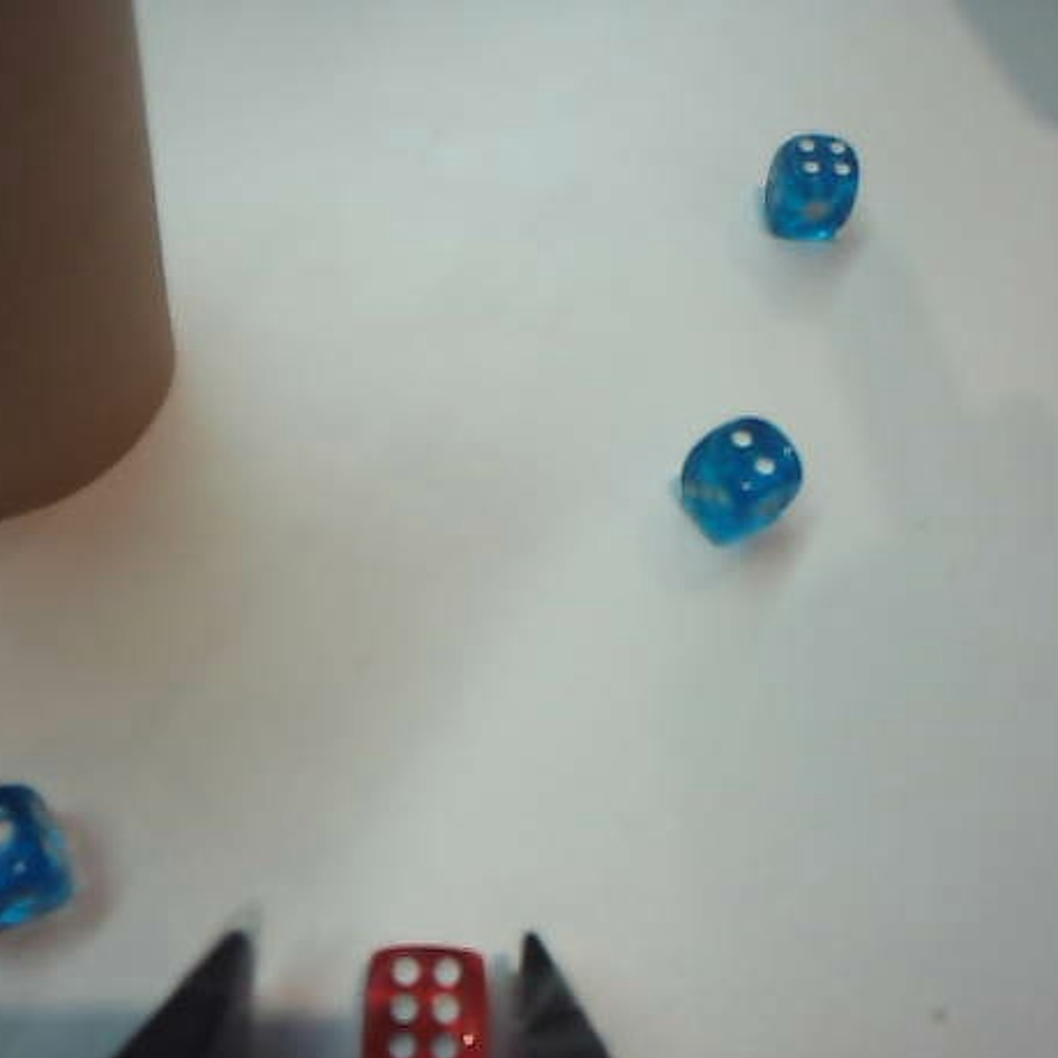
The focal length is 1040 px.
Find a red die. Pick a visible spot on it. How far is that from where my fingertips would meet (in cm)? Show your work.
Where the fingertips would meet: pixel (380, 975), depth ≈ 9.5 cm
Red die: pixel (425, 1036), depth ≈ 9.8 cm
Forward = object depth − fingertip depth = 9.8 − 9.5 = 0.3 cm
Right of the fingertips ≈ 0.4 cm
Down from the fingertips ≈ 0.7 cm
Total distance = √(forward² + right² + down²) = √(0.3² + 0.4² + 0.7²) = 0.9 cm
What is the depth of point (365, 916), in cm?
11.4
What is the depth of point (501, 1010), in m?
0.110
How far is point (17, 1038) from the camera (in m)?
0.106
